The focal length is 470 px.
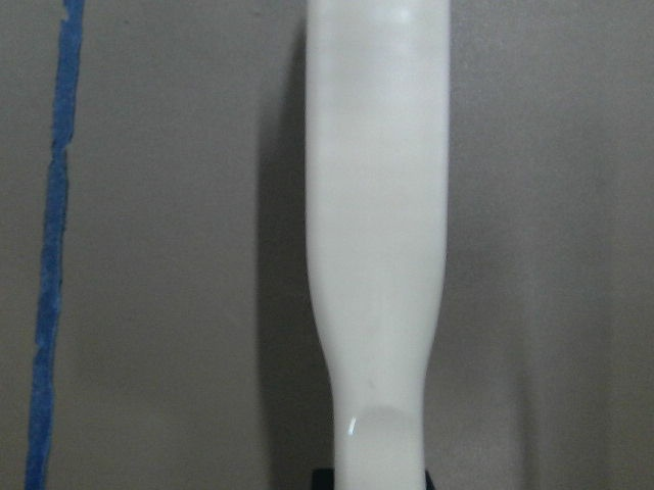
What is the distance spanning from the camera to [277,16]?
20.7 cm

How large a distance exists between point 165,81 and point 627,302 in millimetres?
220

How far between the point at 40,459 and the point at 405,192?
7.50 inches

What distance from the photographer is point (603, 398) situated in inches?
7.76

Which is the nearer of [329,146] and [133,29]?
[329,146]

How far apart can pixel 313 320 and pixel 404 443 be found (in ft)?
0.297

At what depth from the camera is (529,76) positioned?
205 millimetres

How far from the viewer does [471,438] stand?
196 millimetres

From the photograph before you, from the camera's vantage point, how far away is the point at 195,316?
20.0cm

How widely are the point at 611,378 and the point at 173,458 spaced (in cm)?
18.6

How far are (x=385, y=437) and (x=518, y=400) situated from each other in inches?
4.25

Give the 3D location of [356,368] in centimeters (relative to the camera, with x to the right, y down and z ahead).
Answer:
(0.7, 3.1, 11.6)

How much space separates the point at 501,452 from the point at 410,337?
114 mm

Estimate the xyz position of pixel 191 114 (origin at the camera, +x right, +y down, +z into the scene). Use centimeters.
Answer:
(-5.9, -5.6, 20.5)

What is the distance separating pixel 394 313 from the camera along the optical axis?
116 mm

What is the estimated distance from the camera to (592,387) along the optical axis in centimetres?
19.8

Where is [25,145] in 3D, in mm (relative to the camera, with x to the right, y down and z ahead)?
(-131, -43, 204)

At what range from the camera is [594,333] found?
19.9 centimetres

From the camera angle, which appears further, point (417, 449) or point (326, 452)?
point (326, 452)

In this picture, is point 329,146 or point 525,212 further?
point 525,212

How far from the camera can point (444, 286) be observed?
20.0cm
